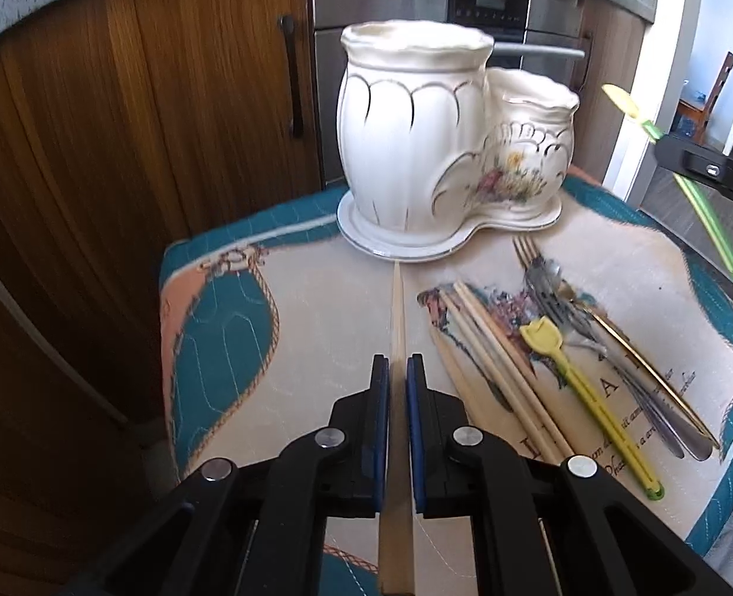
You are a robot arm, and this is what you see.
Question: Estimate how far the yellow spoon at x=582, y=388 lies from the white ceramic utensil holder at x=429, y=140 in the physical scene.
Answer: 16.1 centimeters

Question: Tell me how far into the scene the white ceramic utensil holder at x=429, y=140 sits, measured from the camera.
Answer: 17.1 centimeters

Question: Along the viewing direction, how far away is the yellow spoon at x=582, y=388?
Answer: 17.6 centimeters

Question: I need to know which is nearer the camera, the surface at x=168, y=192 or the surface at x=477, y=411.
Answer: The surface at x=477, y=411

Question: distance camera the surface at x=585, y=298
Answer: 22.7 centimeters

